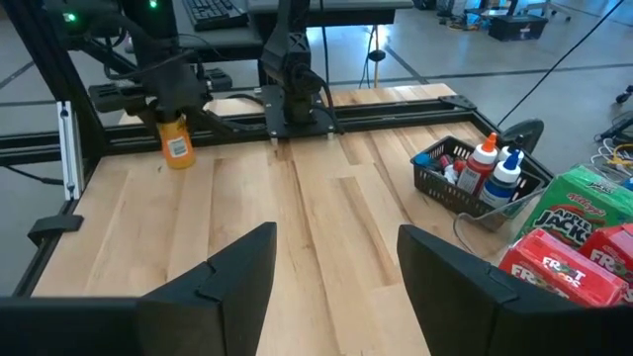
1. Which one is deeper in the image, the orange bottle at (177, 140) or pixel (597, 147)? Answer in a sentence.
Comparing the orange bottle at (177, 140) and pixel (597, 147), the more distant object is pixel (597, 147).
2. What's the distance from my viewpoint to pixel (40, 120)? Answer in a sentence.
From the lens, pixel (40, 120) is about 2.25 metres away.
3. What distance is pixel (316, 244) from the camera at? Answer in a sentence.
Measured from the camera, pixel (316, 244) is 0.43 metres away.
4. So which is further, pixel (549, 44) or pixel (47, 122)? Answer in a sentence.
Checking pixel (549, 44) against pixel (47, 122), the farther from the camera turns out to be pixel (549, 44).
5. What distance separates pixel (250, 159) from the camera? Answer in a sentence.
Pixel (250, 159) appears at a camera distance of 0.56 metres.
6. what depth is pixel (518, 90) at
Answer in a sentence.
Pixel (518, 90) lies at roughly 2.86 metres from the camera.
7. Measure the straight-line distance from pixel (316, 244) to pixel (597, 147). Answer in a sentence.
distance from pixel (316, 244) to pixel (597, 147) is roughly 2.65 metres
